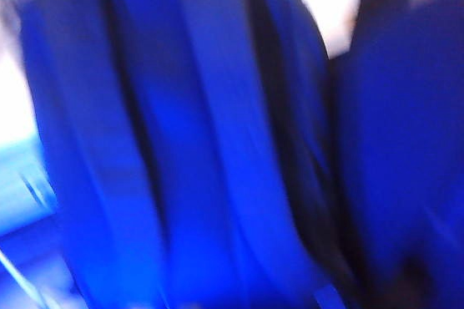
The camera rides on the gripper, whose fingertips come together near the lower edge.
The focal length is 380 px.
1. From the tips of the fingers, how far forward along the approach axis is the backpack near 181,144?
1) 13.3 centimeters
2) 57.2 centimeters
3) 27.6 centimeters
3
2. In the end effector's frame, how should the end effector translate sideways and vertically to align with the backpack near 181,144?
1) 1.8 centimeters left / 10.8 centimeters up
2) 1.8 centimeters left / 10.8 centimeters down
2
